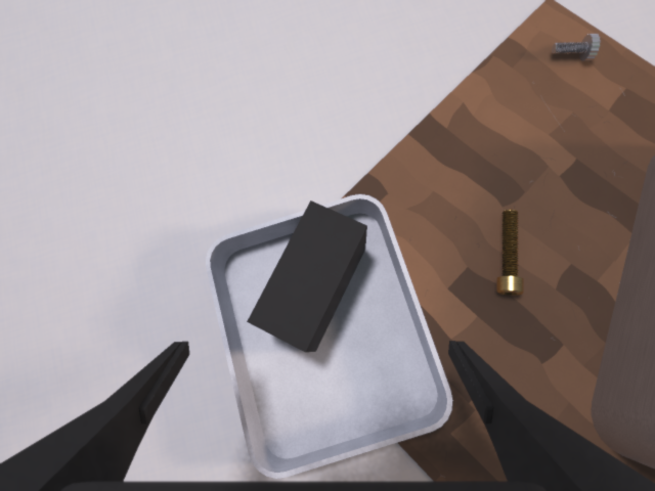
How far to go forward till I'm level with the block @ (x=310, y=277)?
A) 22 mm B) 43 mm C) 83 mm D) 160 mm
B
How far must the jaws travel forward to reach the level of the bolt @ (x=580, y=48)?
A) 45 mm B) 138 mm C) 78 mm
B
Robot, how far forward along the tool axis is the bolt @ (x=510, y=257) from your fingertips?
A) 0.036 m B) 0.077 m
B
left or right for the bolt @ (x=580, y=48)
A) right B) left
A
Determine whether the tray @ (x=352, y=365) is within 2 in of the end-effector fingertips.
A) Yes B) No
B
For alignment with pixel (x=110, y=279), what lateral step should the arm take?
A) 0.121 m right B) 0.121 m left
B
